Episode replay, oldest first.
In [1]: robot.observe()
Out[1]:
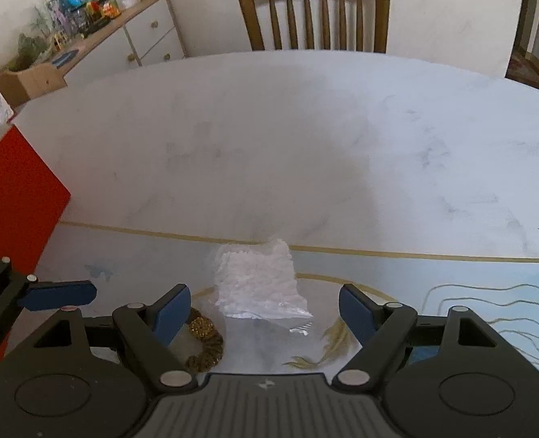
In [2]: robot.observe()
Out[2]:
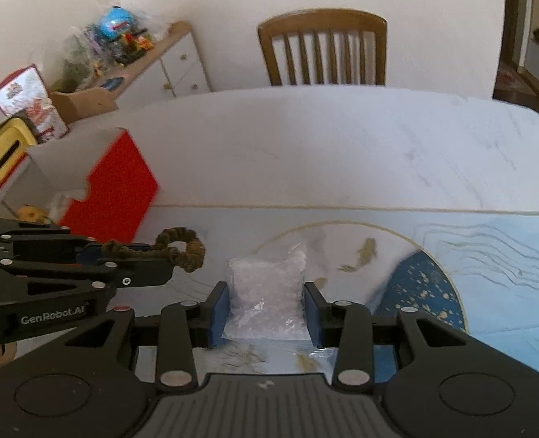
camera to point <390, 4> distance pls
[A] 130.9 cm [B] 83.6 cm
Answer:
B
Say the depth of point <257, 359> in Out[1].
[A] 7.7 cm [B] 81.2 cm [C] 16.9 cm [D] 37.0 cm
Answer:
C
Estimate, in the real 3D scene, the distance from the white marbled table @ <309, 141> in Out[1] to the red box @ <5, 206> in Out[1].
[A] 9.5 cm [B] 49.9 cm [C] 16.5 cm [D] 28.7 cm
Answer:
D
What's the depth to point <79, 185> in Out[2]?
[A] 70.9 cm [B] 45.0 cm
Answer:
B
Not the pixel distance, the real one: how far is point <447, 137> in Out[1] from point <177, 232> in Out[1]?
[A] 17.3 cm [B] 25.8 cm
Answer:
B
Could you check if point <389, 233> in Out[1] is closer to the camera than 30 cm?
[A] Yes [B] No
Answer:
A
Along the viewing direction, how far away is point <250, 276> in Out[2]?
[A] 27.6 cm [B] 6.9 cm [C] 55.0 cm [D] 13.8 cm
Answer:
D
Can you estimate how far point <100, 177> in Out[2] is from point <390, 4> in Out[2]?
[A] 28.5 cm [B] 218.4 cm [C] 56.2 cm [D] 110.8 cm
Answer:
D
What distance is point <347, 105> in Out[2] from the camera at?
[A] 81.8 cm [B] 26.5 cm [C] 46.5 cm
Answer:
C
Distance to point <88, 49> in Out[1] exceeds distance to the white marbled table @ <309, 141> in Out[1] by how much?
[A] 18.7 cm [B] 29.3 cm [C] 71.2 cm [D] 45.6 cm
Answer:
B
